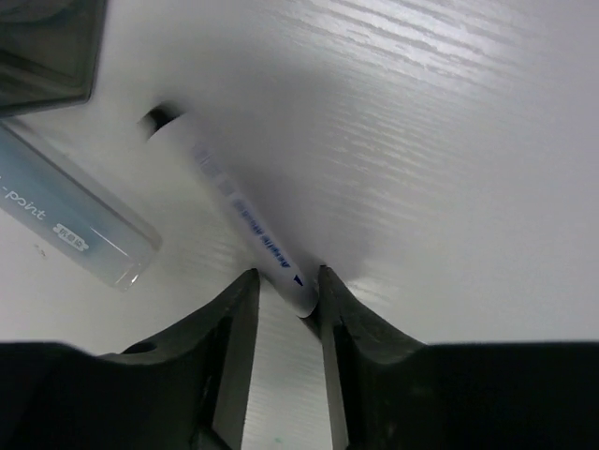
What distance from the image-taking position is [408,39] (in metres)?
0.117

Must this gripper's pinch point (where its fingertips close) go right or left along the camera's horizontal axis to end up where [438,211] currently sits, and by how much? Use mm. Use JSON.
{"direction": "right", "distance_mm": 57}

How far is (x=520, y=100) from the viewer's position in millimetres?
123

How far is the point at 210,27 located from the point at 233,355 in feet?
0.325

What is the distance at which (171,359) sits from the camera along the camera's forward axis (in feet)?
0.204

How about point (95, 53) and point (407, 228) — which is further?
point (407, 228)

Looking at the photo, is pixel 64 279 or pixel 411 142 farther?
pixel 64 279

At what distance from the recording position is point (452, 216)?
0.139m

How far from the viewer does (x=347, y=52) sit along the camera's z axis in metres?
0.118

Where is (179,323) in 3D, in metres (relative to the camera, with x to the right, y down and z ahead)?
(-0.030, 0.024, 0.091)

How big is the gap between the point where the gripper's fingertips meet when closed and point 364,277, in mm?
31

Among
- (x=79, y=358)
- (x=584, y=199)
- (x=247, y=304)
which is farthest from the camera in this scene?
(x=584, y=199)

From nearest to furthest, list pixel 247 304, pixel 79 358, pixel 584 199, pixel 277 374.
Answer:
1. pixel 79 358
2. pixel 247 304
3. pixel 584 199
4. pixel 277 374

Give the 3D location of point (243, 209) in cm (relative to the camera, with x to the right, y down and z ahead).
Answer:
(-2.1, -0.7, 13.9)

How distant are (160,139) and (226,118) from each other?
0.025m

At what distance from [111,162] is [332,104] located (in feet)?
0.269

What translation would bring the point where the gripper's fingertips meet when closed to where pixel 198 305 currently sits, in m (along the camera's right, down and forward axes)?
(-0.038, 0.014, 0.008)

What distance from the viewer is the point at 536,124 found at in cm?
12.6

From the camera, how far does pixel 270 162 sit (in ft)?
0.436

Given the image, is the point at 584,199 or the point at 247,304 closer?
the point at 247,304

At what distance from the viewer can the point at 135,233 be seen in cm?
14.0

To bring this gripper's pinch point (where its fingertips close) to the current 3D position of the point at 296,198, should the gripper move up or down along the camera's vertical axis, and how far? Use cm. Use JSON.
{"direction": "up", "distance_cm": 3.0}

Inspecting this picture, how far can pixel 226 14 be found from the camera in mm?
115

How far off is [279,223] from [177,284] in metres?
0.051

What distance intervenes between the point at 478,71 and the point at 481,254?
68 mm

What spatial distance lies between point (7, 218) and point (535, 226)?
205 mm

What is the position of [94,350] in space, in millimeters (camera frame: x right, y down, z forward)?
(-95, 56, 168)
